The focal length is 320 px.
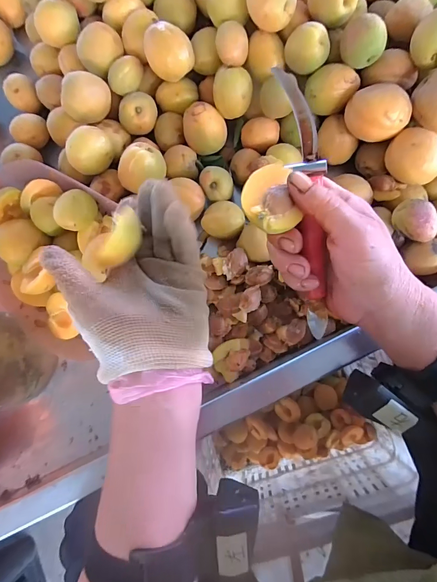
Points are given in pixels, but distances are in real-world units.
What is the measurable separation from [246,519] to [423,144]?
338 millimetres

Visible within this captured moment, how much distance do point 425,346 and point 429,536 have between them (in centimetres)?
27.8

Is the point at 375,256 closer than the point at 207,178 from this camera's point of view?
Yes

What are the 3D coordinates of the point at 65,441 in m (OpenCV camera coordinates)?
(-0.171, 0.168, 0.361)

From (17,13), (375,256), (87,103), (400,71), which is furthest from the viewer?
(17,13)

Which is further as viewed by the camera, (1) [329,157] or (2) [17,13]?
(2) [17,13]

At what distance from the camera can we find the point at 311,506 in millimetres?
502

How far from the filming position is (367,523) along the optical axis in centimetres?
41.4

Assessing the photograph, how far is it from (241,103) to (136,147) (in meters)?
0.122

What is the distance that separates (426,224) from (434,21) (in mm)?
168

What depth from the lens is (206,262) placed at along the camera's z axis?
1.117 feet

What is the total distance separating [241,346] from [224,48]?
302 millimetres

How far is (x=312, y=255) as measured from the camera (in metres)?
0.250

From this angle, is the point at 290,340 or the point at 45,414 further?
the point at 45,414

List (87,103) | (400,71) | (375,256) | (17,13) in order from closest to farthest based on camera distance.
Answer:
(375,256), (400,71), (87,103), (17,13)

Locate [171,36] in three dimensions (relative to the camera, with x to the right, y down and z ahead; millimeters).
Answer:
(-46, -248, 316)

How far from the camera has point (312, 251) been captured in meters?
0.249

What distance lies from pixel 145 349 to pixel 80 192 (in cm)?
20.1

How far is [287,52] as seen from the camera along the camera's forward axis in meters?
0.322

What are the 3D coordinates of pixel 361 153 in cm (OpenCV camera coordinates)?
(15.4, -14.7, 34.8)

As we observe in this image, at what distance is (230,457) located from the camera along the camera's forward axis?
69.1cm

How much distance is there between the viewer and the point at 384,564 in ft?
1.120

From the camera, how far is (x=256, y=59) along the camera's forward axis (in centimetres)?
33.9
